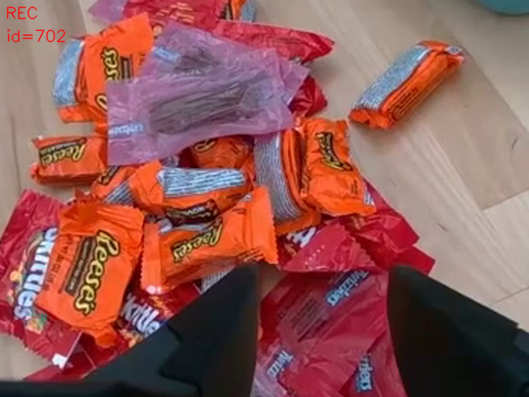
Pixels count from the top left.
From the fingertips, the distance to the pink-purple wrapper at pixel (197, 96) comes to 216 millimetres.
